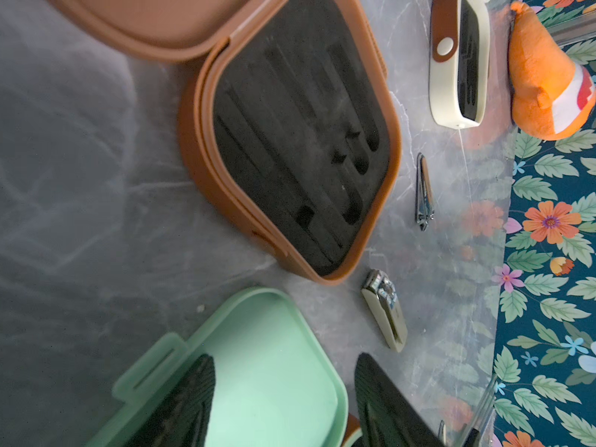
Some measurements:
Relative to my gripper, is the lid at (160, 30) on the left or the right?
Left.
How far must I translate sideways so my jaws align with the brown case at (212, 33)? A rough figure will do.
Left: 1 inch.
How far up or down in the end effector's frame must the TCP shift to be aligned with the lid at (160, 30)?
Go 10.1 centimeters up.
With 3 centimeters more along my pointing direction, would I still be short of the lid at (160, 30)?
No.
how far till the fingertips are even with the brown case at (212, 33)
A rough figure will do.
1 inch.
